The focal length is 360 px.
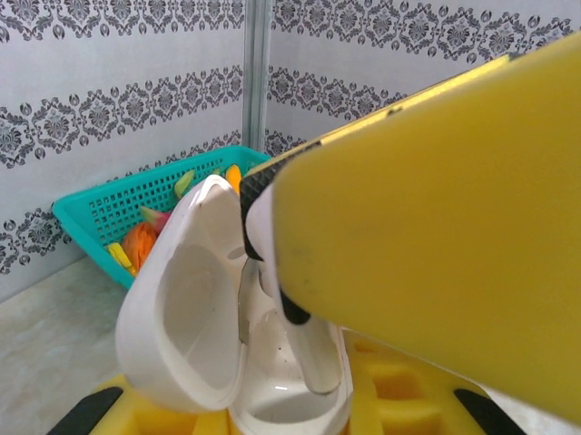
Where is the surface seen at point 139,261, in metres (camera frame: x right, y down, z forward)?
(-0.187, 0.053, 0.458)

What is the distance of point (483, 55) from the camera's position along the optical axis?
1.714ft

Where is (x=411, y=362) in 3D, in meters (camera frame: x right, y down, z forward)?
(0.025, 0.028, 0.069)

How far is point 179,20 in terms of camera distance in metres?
0.546

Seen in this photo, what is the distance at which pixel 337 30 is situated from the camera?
617 millimetres

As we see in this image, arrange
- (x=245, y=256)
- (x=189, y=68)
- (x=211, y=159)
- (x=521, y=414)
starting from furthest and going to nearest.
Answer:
1. (x=211, y=159)
2. (x=189, y=68)
3. (x=521, y=414)
4. (x=245, y=256)

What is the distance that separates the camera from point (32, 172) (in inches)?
17.45

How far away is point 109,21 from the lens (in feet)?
1.503

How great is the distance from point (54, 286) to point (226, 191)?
0.516 m

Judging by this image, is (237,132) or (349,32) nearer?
(349,32)

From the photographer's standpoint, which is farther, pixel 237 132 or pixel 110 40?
pixel 237 132

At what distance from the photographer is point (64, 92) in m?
0.442

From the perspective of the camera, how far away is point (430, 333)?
0.029m

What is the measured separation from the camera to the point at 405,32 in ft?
1.848

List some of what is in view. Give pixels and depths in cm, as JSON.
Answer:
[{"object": "white charging case", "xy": [217, 335], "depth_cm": 6.0}]

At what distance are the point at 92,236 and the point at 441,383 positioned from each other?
0.552 m

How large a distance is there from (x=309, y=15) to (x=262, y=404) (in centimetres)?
69.8

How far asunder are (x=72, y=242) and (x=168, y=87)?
28.3 cm
